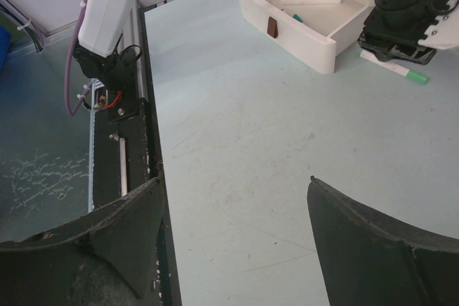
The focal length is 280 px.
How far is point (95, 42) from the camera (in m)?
0.459
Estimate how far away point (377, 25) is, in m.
0.369
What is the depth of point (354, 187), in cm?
40.8
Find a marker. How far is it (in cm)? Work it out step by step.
Location: (419, 78)
Edge pixels: (360, 53), (426, 81)
Size in the image = sqrt((426 - 360)^2 + (81 - 53)^2) = 72 px
Real size: about 11.8 cm
Distance = focal length * real size / size in the image = 280 * 11.8 / 72 = 45.9 cm
